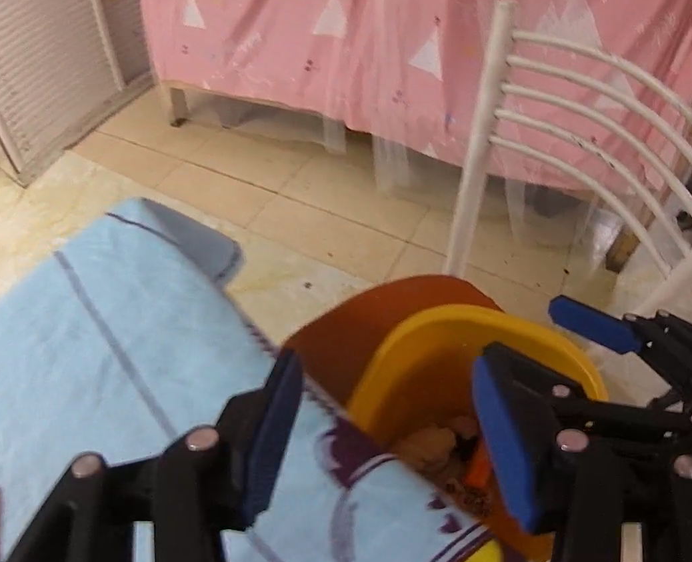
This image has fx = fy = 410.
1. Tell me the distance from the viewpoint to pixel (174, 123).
5.7 feet
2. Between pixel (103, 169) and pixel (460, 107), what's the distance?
5.0 feet
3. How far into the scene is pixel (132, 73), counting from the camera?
6.3 feet
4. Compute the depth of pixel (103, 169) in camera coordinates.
5.2 feet
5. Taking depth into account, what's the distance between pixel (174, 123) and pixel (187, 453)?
6.6 feet
